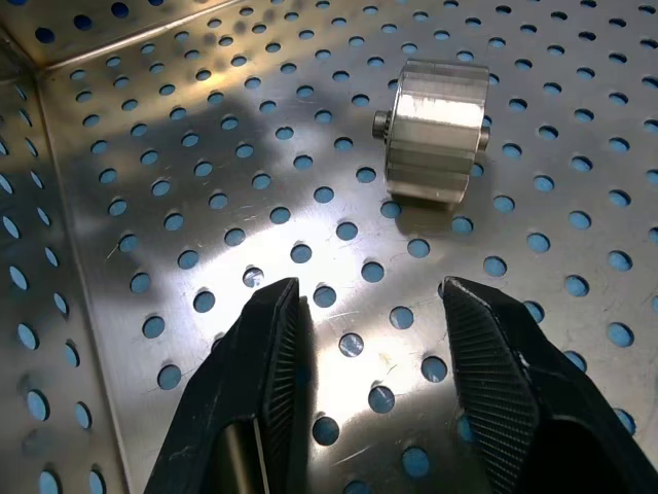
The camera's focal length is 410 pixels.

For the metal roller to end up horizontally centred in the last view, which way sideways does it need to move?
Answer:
Left
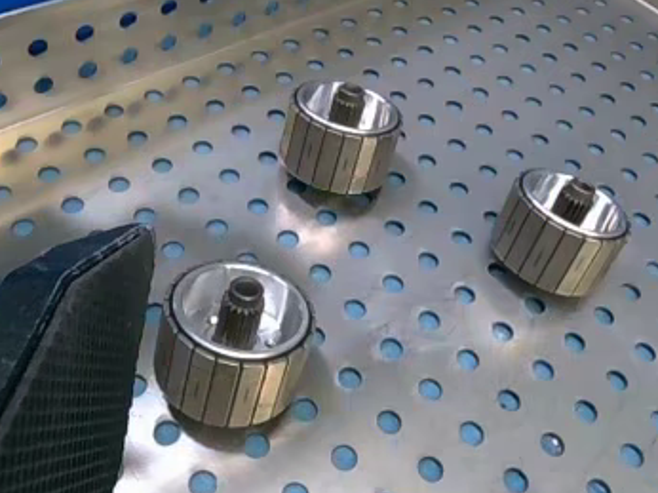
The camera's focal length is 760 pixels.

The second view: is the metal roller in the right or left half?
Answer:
Right
